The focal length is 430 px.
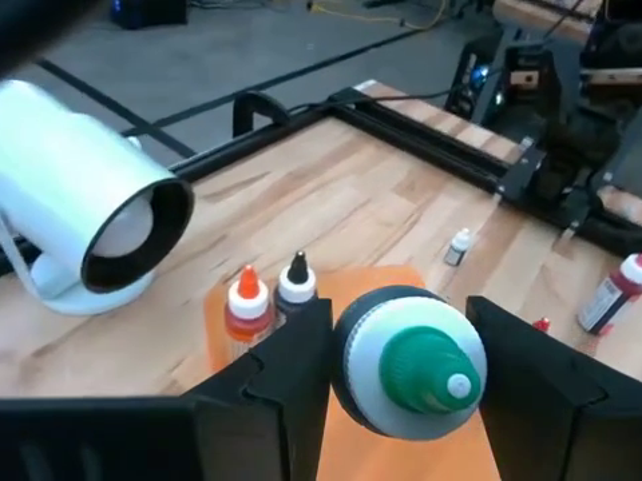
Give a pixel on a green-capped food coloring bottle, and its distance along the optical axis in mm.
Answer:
[411,368], 76 mm

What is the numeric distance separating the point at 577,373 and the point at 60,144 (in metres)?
0.360

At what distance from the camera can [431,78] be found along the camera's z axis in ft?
11.707

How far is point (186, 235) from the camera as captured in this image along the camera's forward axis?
0.498 m

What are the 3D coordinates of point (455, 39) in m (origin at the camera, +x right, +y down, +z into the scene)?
(1.433, -2.145, 4.489)

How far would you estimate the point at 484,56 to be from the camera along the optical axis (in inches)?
107.94

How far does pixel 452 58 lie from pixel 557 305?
4.089 meters

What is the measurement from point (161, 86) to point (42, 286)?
2.876 metres

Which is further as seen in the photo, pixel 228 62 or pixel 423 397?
pixel 228 62

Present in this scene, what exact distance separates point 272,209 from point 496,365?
19.13 inches

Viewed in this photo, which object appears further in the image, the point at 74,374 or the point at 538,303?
the point at 538,303

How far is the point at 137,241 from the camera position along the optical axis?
14.30 inches

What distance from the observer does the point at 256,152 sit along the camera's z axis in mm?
646

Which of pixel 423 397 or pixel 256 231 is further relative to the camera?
pixel 256 231

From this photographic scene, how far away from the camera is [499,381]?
8.0 cm

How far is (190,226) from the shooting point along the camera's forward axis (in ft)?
1.675

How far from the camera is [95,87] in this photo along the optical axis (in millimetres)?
2819

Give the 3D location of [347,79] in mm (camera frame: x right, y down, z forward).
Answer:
(207, -1238, 3329)
